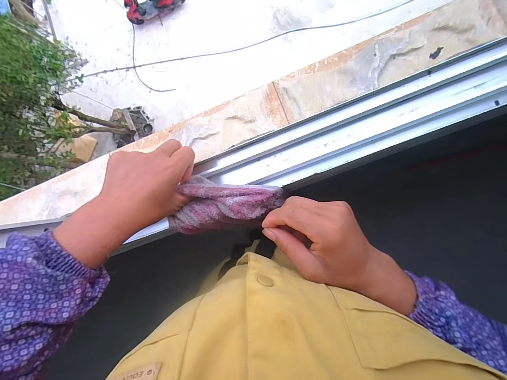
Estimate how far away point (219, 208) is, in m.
0.268
